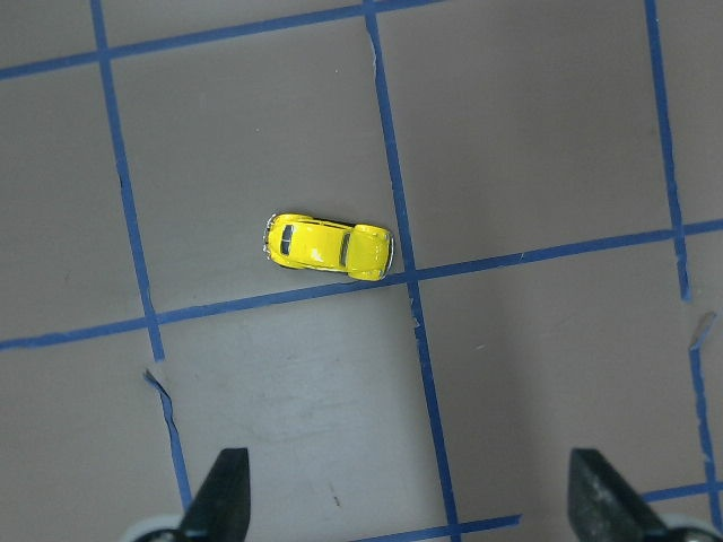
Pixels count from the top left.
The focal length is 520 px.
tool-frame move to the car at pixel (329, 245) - 42mm left, then 51mm up, then 285mm forward.
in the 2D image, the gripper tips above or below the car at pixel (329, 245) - Below.
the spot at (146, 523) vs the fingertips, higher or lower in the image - Lower.
